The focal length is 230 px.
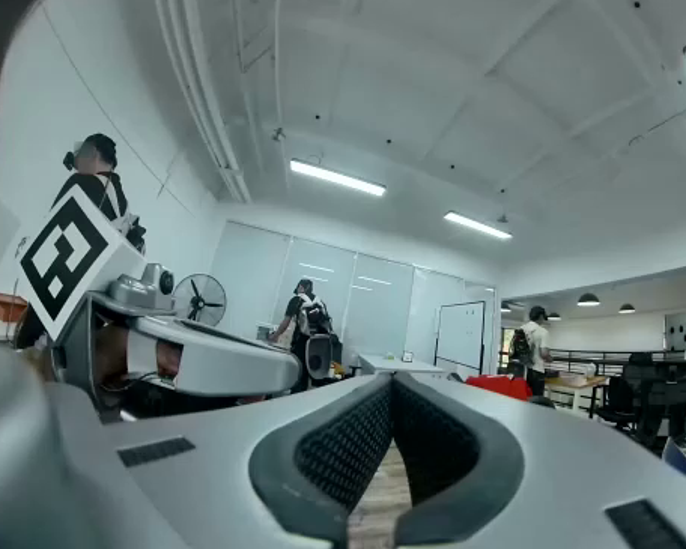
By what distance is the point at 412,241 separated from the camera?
13.424 feet

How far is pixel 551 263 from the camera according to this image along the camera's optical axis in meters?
3.076

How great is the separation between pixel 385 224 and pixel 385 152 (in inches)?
52.93

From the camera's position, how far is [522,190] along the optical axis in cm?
295.9

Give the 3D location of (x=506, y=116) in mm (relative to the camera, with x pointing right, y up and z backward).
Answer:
(1893, 1937, -1919)

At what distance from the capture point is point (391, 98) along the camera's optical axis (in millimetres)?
2262

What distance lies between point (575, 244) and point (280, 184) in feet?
17.392

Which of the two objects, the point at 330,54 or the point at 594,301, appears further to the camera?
the point at 594,301

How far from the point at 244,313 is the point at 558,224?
18.659 feet

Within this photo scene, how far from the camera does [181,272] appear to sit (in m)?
2.945

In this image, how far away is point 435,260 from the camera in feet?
13.502

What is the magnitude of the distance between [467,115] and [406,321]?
332.6cm

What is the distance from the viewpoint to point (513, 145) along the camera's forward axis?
7.384 feet

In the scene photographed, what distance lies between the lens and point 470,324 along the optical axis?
2.843 meters

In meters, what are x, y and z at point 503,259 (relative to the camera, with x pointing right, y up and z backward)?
(3.618, 0.313, -4.342)

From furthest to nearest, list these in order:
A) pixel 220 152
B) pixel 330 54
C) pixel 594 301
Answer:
pixel 594 301
pixel 220 152
pixel 330 54

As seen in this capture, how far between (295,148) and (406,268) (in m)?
2.792

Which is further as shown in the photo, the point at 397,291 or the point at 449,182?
the point at 397,291

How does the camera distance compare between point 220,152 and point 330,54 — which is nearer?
point 330,54

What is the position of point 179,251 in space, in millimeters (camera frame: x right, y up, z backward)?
(-2199, 270, -2837)

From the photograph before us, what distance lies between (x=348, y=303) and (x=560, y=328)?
718.8cm

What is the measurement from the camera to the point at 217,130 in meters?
2.049

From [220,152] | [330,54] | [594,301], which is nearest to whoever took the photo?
[330,54]
